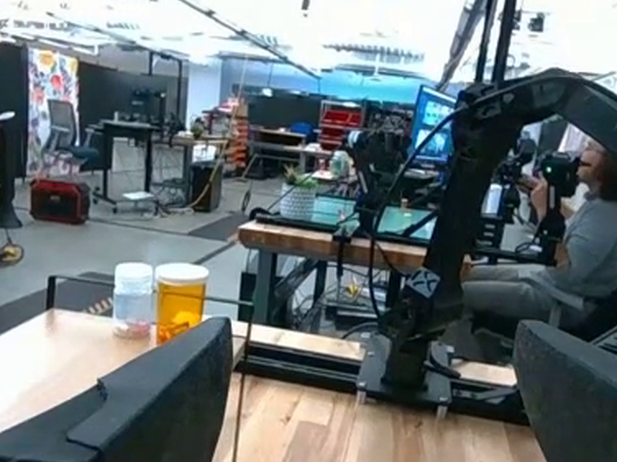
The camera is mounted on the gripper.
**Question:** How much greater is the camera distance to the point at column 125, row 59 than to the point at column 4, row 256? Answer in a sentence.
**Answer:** The difference in camera distance, the point at column 125, row 59 minus the point at column 4, row 256, is 1.77 m.

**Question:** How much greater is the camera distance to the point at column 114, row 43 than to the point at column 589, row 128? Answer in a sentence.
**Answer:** The difference in camera distance, the point at column 114, row 43 minus the point at column 589, row 128, is 5.13 m.

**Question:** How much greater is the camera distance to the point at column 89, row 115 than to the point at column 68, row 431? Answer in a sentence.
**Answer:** The difference in camera distance, the point at column 89, row 115 minus the point at column 68, row 431, is 5.66 m.

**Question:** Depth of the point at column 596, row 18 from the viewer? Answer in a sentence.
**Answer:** As far as I can tell, the point at column 596, row 18 is 4.60 m from the camera.

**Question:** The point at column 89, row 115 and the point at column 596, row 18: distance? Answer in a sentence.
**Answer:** In the real scene, the point at column 89, row 115 and the point at column 596, row 18 are separated by 5.00 m, point to point.

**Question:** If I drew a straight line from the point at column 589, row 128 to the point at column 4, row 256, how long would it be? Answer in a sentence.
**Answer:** The segment joining the point at column 589, row 128 and the point at column 4, row 256 has a length of 4.25 m.

